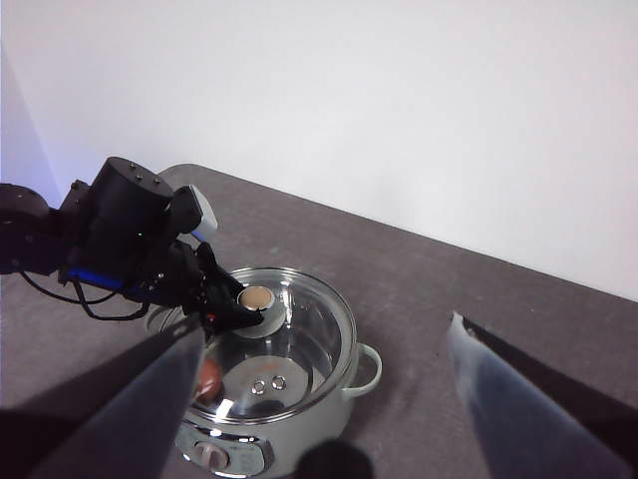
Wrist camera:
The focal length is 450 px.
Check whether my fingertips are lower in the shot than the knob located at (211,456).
No.
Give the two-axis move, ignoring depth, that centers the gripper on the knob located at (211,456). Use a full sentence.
Getting the TCP in line with the knob located at (211,456) takes 11.8 cm left and 30.5 cm down.
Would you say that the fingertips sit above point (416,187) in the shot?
No.
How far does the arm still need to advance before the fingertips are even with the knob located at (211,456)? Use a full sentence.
Along where the gripper points, the separation between its tips and the knob located at (211,456) is 23.6 cm.
